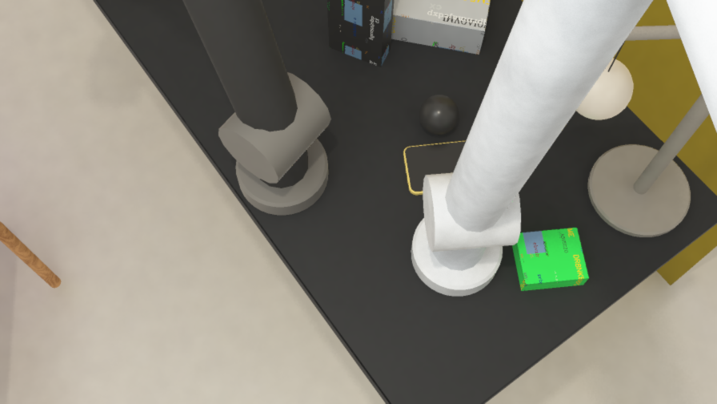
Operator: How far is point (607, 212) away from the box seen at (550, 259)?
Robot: ~11.7 centimetres
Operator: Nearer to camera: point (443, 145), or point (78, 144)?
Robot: point (443, 145)
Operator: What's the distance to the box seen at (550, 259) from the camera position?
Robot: ~102.7 centimetres
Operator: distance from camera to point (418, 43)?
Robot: ~120.1 centimetres
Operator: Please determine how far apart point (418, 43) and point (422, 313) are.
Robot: ~42.5 centimetres
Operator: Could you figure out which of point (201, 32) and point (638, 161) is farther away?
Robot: point (638, 161)
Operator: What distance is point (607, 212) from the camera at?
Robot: ~107.2 centimetres
